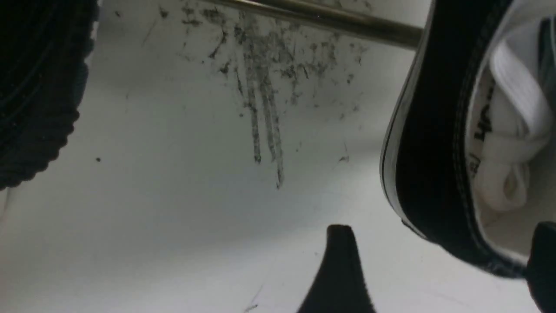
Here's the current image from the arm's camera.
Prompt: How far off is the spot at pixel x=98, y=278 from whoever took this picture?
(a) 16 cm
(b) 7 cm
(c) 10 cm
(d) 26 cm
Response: (d)

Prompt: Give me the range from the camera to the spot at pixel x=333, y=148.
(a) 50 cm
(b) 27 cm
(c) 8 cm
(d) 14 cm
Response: (b)

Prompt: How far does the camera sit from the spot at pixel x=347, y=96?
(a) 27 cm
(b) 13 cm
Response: (a)

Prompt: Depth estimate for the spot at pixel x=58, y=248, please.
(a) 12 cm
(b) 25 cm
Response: (b)

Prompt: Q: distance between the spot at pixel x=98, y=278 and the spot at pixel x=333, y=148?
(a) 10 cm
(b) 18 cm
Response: (b)

